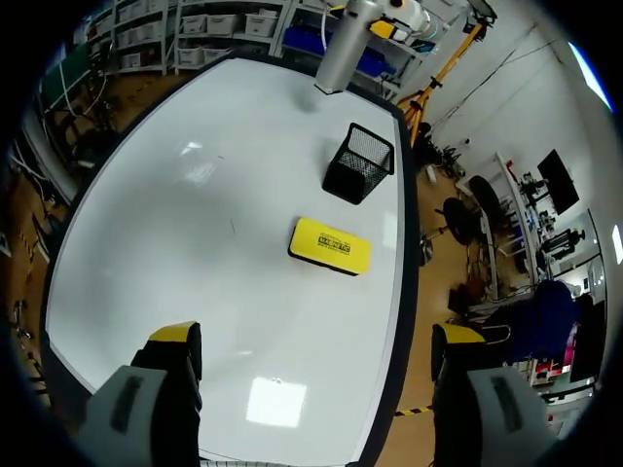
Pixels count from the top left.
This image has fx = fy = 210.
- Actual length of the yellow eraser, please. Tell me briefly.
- Estimated 4.3 inches.
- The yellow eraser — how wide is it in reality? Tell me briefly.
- 2.1 inches, roughly.
